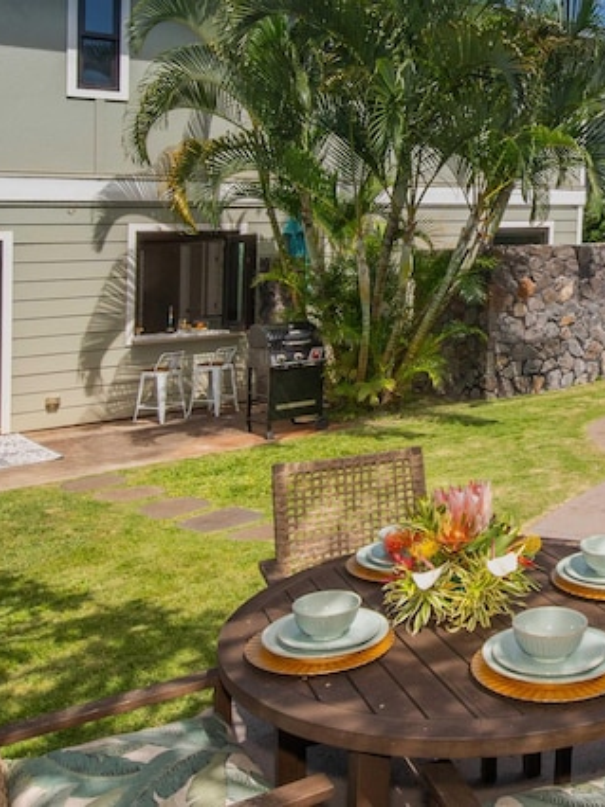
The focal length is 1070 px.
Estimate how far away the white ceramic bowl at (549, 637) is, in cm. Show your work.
Endpoints: (510, 629), (587, 629)
Physical size ≈ 22.0 cm
Apparent size = 587 − 510 = 77 px
Distance = focal length × physical size ÷ apparent size = 1070 × 22.0 ÷ 77 = 305.7 cm
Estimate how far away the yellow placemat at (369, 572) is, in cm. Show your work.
Endpoints: (345, 560), (390, 581)
Physical size ≈ 18.1 cm
Apparent size = √((390 − 345)² + (581 − 560)²) = 50 px
Distance = focal length × physical size ÷ apparent size = 1070 × 18.1 ÷ 50 = 387.3 cm
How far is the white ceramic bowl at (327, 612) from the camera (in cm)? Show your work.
Endpoints: (291, 606), (361, 606)
Physical size ≈ 21.1 cm
Apparent size = 361 − 291 = 70 px
Distance = focal length × physical size ÷ apparent size = 1070 × 21.1 ÷ 70 = 322.5 cm
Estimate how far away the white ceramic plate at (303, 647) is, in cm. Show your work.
Endpoints: (260, 639), (389, 629)
Physical size ≈ 39.4 cm
Apparent size = √((389 − 260)² + (639 − 629)²) = 129 px
Distance = focal length × physical size ÷ apparent size = 1070 × 39.4 ÷ 129 = 326.8 cm
